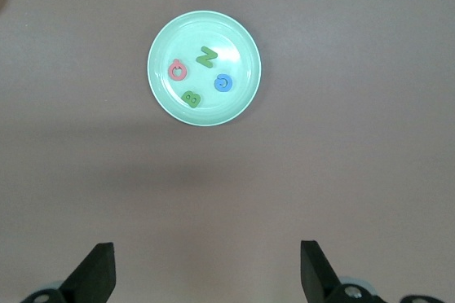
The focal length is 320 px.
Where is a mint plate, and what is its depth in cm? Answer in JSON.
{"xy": [237, 48], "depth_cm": 56.1}
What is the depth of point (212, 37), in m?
0.559
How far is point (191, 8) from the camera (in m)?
0.556
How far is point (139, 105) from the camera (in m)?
0.588
